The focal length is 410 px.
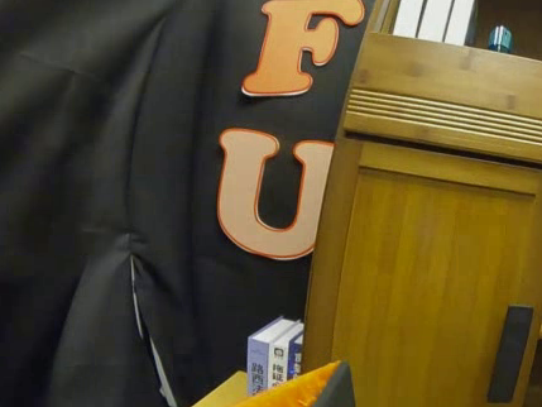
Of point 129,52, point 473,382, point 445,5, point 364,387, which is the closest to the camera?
point 473,382

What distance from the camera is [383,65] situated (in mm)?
454

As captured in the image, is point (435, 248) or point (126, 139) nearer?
point (435, 248)

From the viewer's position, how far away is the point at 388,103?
0.444 metres

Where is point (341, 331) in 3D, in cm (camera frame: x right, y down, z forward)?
(7.2, 17.1, 45.6)

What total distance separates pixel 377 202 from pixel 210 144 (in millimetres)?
616

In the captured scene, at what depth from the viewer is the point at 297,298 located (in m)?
0.904

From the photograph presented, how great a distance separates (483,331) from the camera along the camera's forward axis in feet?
1.324

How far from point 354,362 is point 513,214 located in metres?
0.279

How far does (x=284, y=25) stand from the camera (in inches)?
36.33

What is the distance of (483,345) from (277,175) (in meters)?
0.602

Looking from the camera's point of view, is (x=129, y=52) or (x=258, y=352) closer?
(x=258, y=352)

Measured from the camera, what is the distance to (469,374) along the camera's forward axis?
0.408 m

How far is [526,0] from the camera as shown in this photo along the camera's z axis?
2.306 feet

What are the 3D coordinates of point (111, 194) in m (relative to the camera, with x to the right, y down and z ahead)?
(-0.404, -0.016, 0.952)

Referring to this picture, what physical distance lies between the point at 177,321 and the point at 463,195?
0.899 meters

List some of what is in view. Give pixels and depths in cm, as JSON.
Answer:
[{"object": "cabinet", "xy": [535, 215], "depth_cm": 38.5}]

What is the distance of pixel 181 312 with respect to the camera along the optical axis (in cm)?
106.3
